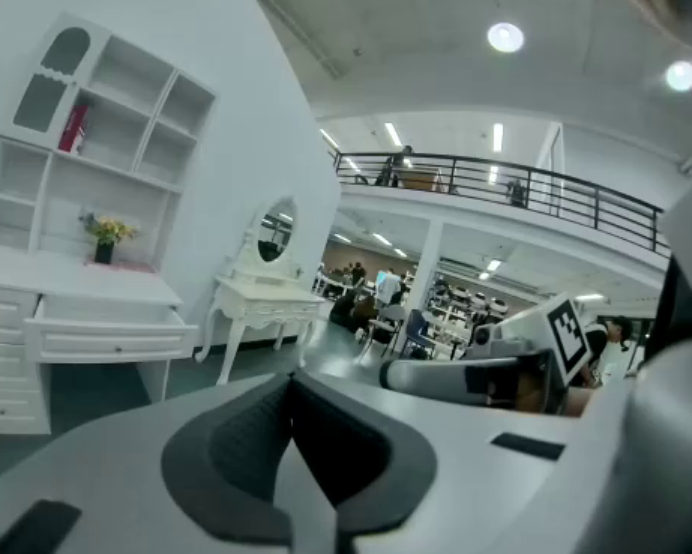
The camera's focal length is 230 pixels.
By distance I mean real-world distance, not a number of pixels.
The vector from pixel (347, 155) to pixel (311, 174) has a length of 3.46m.
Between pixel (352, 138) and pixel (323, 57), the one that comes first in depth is pixel (323, 57).
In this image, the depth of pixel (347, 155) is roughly 5.13m.
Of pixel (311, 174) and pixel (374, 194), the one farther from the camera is pixel (374, 194).
